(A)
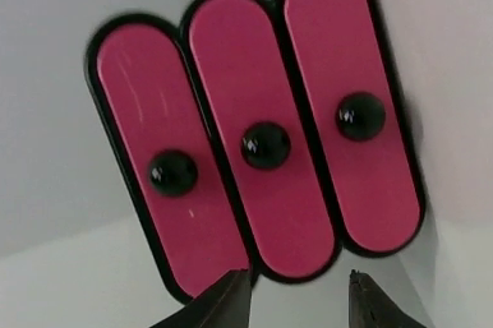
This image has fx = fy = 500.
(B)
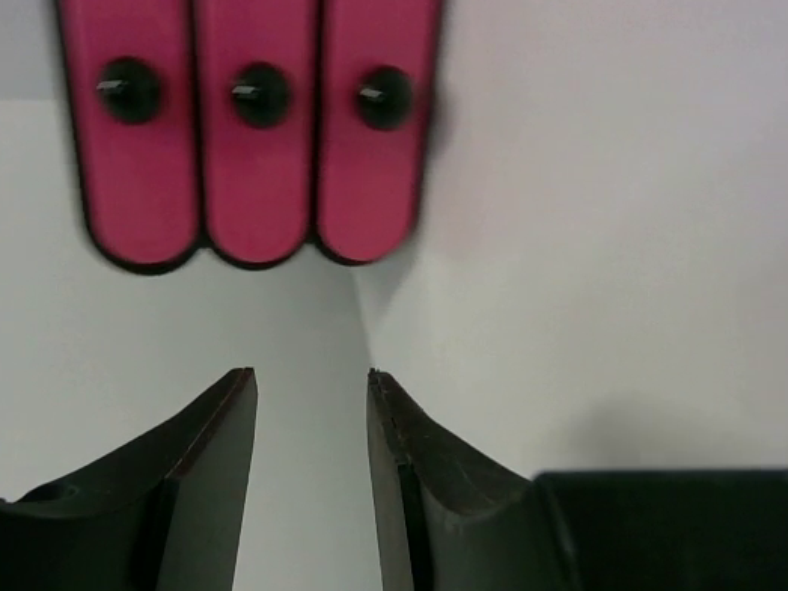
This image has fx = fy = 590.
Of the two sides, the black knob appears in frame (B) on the left.
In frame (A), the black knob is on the right.
